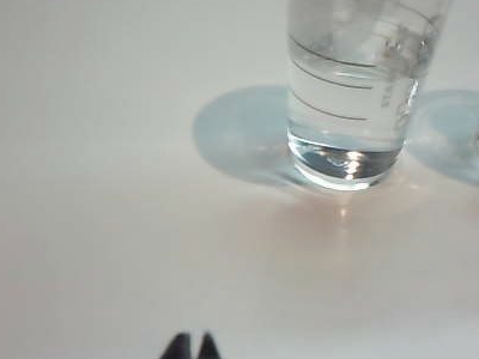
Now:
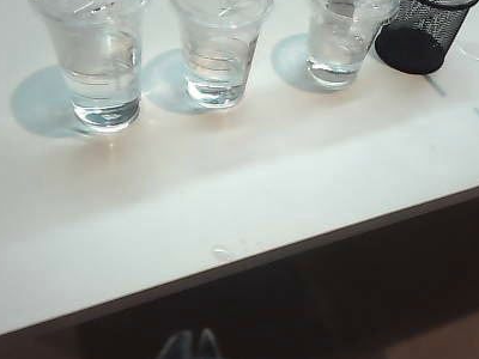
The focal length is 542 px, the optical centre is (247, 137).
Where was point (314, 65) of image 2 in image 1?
out of view
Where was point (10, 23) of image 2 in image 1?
[213, 32]
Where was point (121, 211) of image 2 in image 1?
[360, 343]
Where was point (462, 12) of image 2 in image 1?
out of view
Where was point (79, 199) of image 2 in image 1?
[279, 297]
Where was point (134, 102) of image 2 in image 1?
[396, 143]
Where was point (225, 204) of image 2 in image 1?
out of view
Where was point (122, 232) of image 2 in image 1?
out of view
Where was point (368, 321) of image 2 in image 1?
out of view
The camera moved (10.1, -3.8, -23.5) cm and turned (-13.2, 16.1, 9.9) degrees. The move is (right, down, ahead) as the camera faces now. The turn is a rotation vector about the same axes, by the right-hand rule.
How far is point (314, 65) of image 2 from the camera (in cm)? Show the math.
Same point in image 1: out of view, so can't triangulate
Depth by eye ~ 59.0 cm
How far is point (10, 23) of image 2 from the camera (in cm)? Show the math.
Same point in image 1: (213, 32)
Lens distortion: small
Corrected for the turn = (213, 32) rotated by (13.2, -16.1, -9.9) degrees = (11, -95)
Parallax in y = -95 - 23 = -118 px
Pixels from centre = -95 - 137 = -232 px
Depth = (focal length * move down - pixels from centre * move ahead) / parallax = (542 * (-3.8) - (-232) * (-23.5)) / (-118) = (-2059.6 - 5452) / (-118) = -7511.6 / (-118) = 63.7 cm
